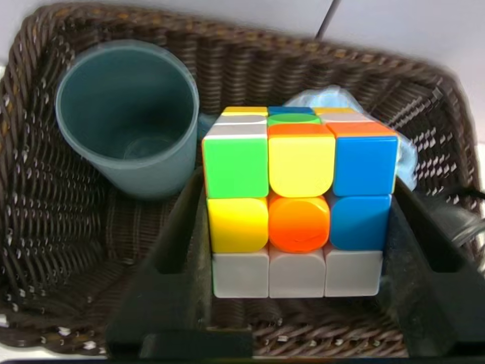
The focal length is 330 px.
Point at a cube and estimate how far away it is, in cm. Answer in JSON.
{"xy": [296, 201], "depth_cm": 9.3}
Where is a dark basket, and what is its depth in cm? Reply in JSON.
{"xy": [19, 201], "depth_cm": 18.6}
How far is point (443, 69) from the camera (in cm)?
24.2
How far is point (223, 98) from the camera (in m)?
0.273
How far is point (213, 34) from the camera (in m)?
0.213
